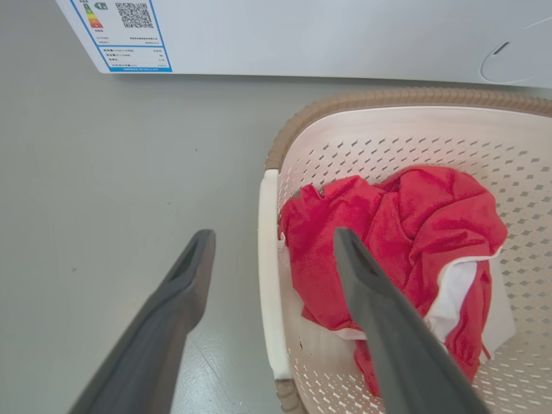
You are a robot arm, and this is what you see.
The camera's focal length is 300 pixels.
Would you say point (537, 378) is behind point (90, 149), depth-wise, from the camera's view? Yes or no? No.
